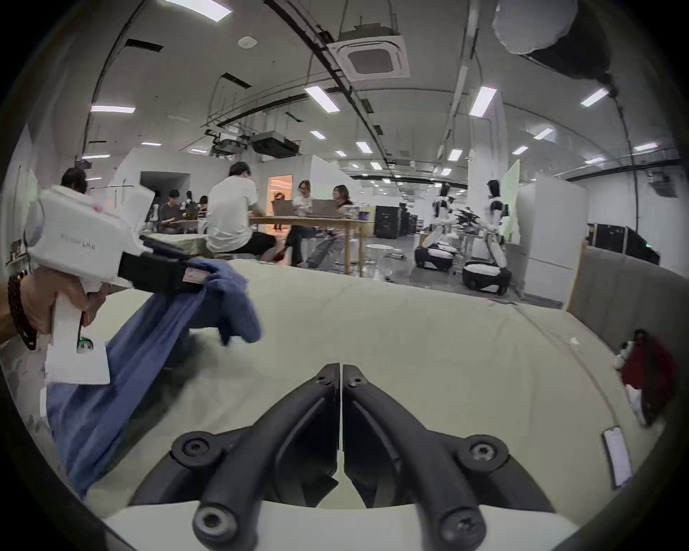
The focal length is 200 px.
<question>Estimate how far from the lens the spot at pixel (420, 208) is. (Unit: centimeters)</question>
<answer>748.4 cm</answer>
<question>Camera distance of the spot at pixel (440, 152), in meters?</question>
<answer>6.568 m</answer>
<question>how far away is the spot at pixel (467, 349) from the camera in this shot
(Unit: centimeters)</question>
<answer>42.9 cm</answer>
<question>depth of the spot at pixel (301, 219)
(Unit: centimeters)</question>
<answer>182.6 cm</answer>
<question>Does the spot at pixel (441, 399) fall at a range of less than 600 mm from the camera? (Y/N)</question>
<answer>Y</answer>
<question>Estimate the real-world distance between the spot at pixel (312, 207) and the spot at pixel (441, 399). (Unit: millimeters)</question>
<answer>2176 mm</answer>
